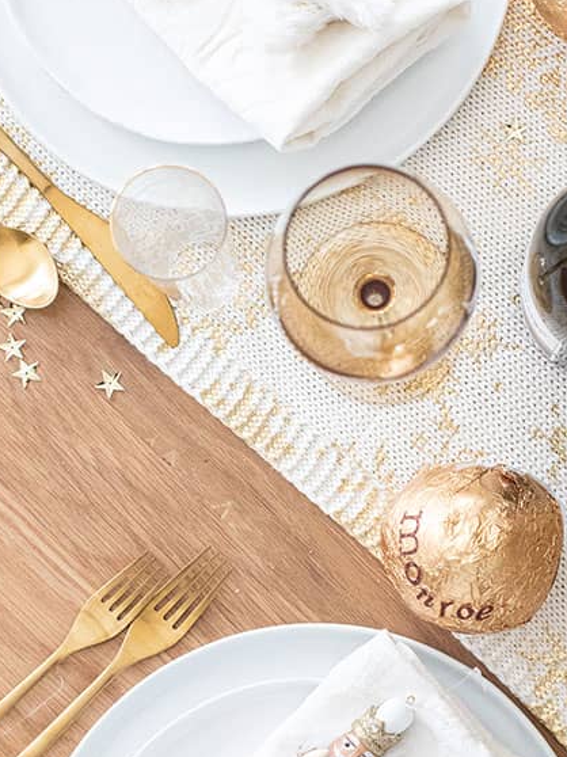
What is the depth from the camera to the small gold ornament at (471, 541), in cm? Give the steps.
Edges: (379, 547), (562, 547)
True size parallel to the image plane ≈ 11.4 cm
Size in pixels = 562 − 379 = 183 px
Focal length ≈ 1330 px
Depth = focal length × true size ÷ size in pixels = 1330 × 11.4 ÷ 183 = 82.9 cm
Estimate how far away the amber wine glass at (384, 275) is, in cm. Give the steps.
Edges: (371, 165), (371, 383)
True size parallel to the image plane ≈ 12.8 cm
Size in pixels = 383 − 165 = 218 px
Depth = focal length × true size ÷ size in pixels = 1330 × 12.8 ÷ 218 = 78.1 cm
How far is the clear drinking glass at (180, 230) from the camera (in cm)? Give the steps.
Edges: (176, 166), (176, 303)
True size parallel to the image plane ≈ 9.4 cm
Size in pixels = 303 − 166 = 137 px
Depth = focal length × true size ÷ size in pixels = 1330 × 9.4 ÷ 137 = 91.3 cm
